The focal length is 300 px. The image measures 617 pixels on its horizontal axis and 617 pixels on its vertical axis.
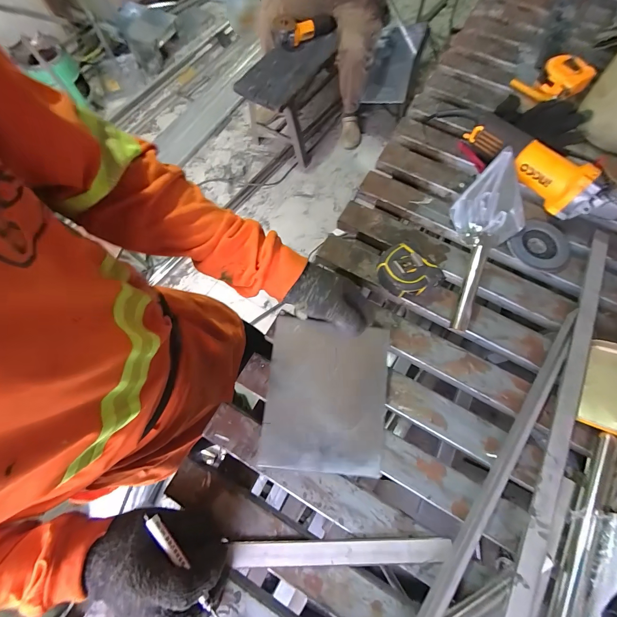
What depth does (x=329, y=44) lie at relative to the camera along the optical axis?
4.671 feet

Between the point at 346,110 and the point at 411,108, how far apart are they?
49.50 inches

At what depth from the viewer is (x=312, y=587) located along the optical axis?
1.100ft

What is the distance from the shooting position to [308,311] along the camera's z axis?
36.6 centimetres

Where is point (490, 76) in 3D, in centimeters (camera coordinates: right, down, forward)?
(39.7, -50.7, 65.7)

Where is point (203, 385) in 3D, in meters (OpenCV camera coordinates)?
(-0.170, 0.125, 0.488)

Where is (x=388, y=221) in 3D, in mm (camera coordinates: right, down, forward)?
(134, -146, 503)

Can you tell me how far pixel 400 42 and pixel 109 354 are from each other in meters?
1.883

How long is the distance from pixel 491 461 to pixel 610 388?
0.631 ft

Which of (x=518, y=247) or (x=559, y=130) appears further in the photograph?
(x=559, y=130)

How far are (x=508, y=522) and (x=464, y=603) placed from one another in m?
0.100

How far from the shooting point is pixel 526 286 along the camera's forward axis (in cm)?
45.8

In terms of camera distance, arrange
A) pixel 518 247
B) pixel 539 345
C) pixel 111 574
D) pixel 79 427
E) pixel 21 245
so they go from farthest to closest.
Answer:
pixel 518 247 > pixel 539 345 > pixel 111 574 > pixel 79 427 > pixel 21 245

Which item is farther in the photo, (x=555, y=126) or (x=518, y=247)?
(x=555, y=126)

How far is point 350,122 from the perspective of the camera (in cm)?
172.9

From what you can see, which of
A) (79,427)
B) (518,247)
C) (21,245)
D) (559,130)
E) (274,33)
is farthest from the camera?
(274,33)

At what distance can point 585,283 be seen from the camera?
45.6 cm

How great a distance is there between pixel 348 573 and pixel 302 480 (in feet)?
0.352

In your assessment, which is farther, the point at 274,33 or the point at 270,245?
the point at 274,33

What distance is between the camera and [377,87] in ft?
5.188

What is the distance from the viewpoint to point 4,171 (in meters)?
0.170

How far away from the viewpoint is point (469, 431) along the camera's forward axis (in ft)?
1.285

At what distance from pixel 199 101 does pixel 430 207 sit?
187.2 centimetres
